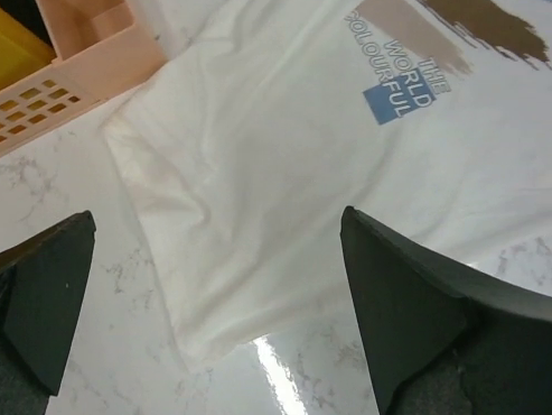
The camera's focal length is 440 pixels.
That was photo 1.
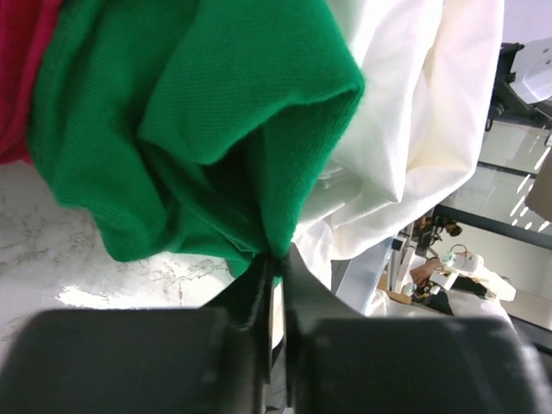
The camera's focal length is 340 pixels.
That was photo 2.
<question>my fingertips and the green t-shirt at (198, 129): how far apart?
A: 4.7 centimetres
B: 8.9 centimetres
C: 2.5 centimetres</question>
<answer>B</answer>
